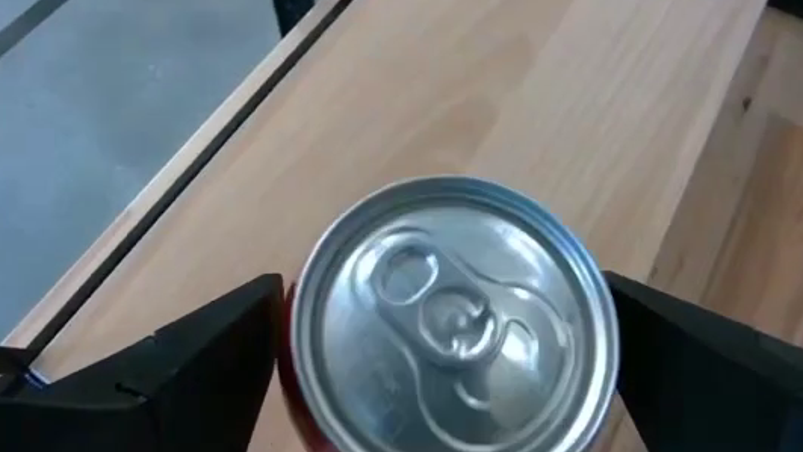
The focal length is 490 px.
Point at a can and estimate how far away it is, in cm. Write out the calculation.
Location: (451, 363)
Edge pixels: (290, 326), (618, 329)
Span in the image = √((618 - 290)² + (329 - 326)²) = 328 px
Physical span ≈ 5.6 cm
Distance from the camera = focal length × physical span / span in the image = 490 × 5.6 / 328 = 8.4 cm
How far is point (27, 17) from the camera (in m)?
1.343
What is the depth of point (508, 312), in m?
0.083
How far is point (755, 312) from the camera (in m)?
0.252
